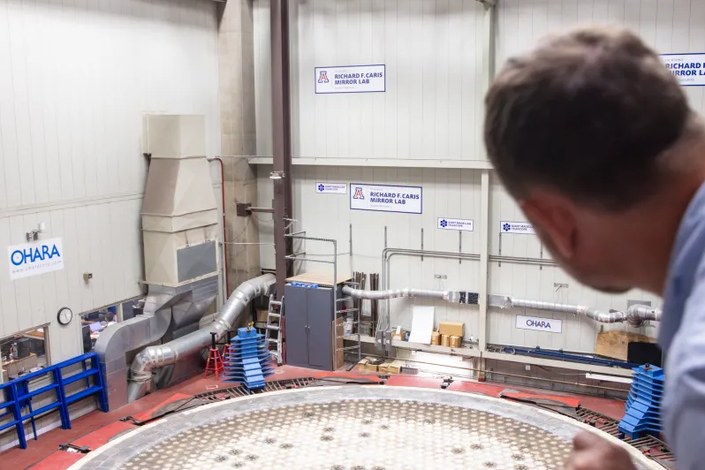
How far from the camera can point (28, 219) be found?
31.7 ft

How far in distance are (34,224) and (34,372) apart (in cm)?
197

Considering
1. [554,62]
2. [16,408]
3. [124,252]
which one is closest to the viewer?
[554,62]

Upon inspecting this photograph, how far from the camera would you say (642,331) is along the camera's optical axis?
10609mm

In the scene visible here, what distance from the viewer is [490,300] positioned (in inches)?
457

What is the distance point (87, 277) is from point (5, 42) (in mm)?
3372

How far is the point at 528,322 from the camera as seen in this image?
1144 cm

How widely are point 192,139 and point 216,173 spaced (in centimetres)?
171

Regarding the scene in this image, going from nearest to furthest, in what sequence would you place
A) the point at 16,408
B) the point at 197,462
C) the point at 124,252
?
1. the point at 197,462
2. the point at 16,408
3. the point at 124,252

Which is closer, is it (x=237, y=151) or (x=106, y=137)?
(x=106, y=137)

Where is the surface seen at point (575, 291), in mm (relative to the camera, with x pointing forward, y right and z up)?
(10969, 3428, -877)

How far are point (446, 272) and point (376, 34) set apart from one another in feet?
13.6

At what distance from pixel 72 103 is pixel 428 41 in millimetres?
5533

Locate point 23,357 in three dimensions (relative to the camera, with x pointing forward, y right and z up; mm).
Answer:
(9716, -4439, -1653)

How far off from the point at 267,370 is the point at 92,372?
2.49 meters

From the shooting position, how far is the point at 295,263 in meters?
13.1

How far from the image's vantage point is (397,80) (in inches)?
472

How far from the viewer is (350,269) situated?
12.8 meters

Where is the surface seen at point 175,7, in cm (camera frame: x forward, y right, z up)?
(1190, -290, 373)

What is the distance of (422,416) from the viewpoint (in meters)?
8.86

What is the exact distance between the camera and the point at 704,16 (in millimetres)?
9915

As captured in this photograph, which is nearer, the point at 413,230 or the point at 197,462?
the point at 197,462

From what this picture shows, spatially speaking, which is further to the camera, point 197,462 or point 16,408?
point 16,408
